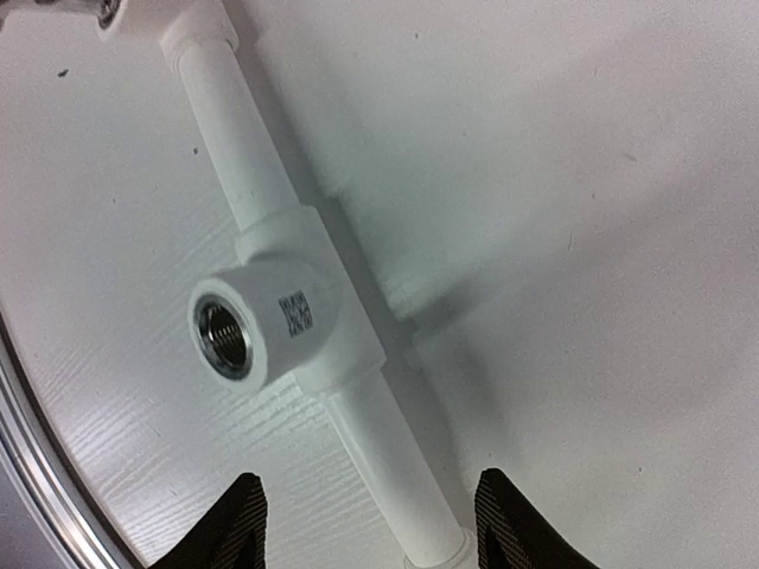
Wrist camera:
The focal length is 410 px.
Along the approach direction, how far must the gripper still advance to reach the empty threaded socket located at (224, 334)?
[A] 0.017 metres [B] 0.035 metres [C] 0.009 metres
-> [B] 0.035 metres
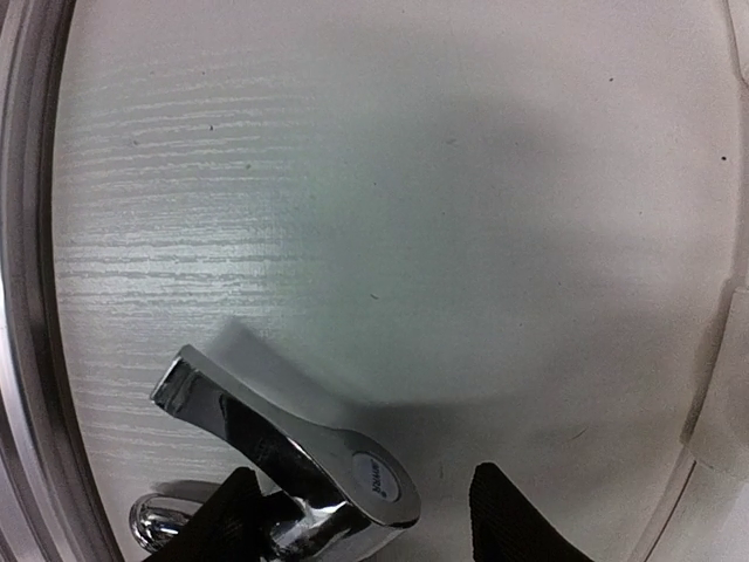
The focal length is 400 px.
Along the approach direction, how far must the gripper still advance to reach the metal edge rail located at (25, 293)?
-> 0.019 metres.
